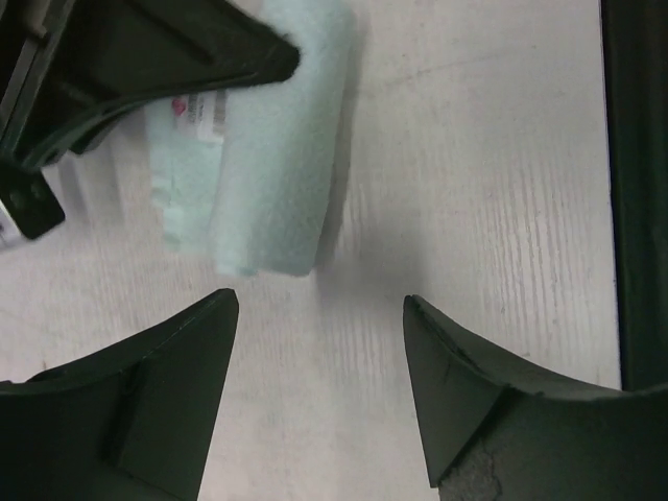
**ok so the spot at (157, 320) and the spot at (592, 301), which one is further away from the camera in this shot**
the spot at (157, 320)

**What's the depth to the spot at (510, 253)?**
7.9 inches

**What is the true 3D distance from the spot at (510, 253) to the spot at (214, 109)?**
6.7 inches

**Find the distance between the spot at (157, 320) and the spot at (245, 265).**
3.9 inches

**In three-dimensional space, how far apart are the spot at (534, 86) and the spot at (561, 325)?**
4.5 inches

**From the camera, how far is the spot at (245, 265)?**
7.4 inches

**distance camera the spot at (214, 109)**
8.7 inches

